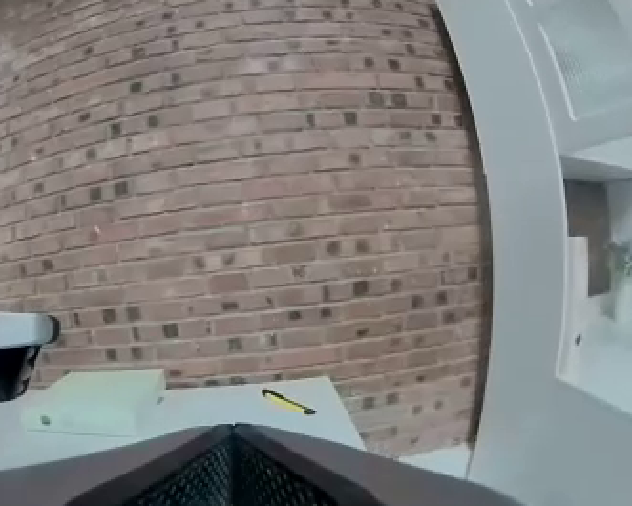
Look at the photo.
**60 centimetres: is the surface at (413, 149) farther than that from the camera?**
Yes

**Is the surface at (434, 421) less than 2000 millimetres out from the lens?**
Yes

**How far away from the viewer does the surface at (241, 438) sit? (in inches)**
It's about 3.5 inches away.

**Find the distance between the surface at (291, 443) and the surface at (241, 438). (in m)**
Around 0.019 metres.

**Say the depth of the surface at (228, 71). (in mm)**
It's about 726 millimetres away.

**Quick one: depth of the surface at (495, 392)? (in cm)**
82.0 centimetres, roughly.

